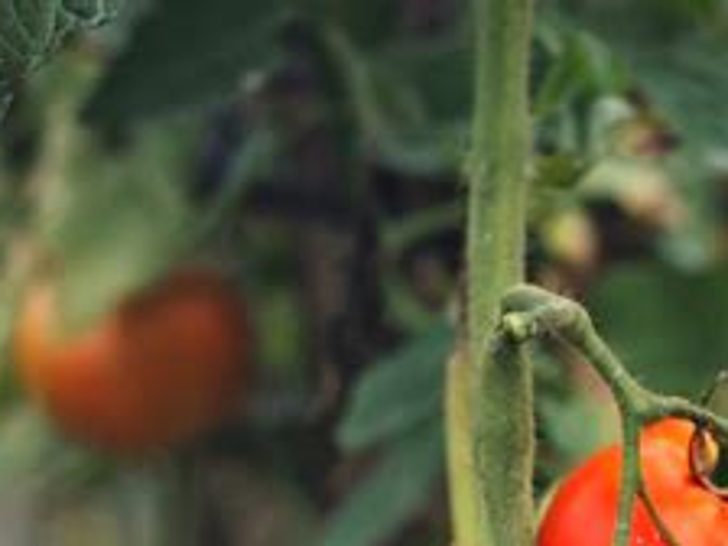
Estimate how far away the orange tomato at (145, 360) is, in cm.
129.9
